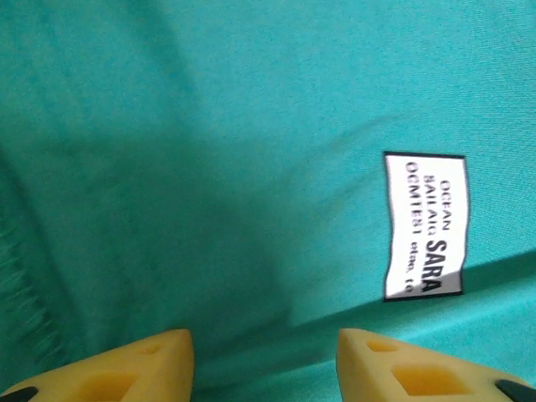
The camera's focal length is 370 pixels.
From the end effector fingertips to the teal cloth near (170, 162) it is 55 mm.
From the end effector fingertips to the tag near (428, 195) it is 72 mm.
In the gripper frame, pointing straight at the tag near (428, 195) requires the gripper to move up.
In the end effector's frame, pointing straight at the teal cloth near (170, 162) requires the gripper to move up.
